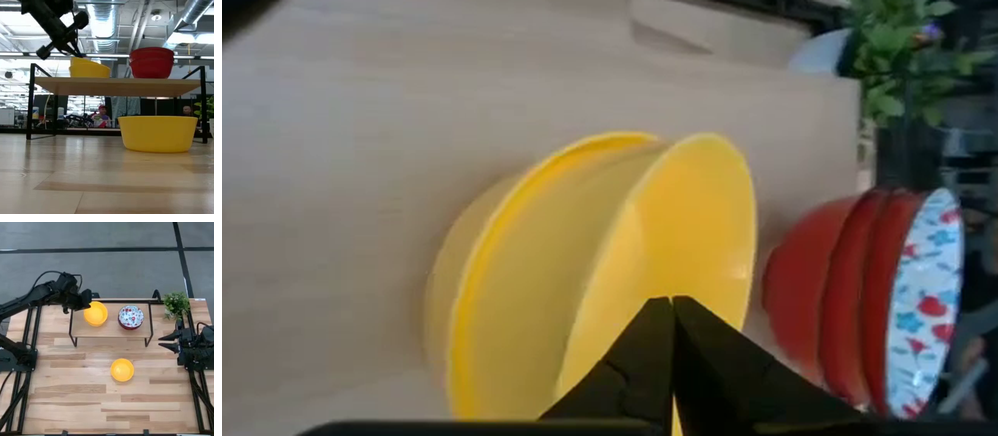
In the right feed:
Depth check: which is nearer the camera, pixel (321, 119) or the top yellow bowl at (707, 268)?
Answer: pixel (321, 119)
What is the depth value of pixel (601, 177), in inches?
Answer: 5.4
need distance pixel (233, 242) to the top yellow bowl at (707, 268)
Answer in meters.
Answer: 0.145
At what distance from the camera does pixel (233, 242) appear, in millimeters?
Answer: 123
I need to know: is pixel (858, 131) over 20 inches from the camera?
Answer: Nope.
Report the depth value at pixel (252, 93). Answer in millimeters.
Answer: 123
